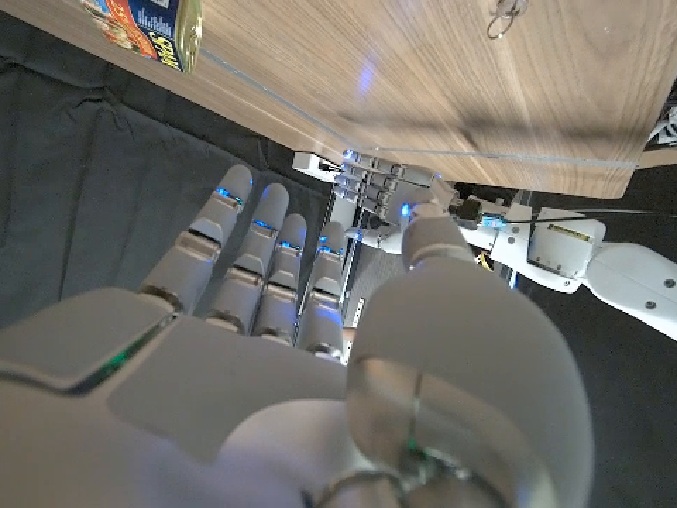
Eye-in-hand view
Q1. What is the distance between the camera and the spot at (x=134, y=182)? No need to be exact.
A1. 26 inches

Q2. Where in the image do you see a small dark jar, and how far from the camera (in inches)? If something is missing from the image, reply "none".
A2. none

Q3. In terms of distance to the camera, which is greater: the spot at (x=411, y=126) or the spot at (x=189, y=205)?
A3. the spot at (x=189, y=205)

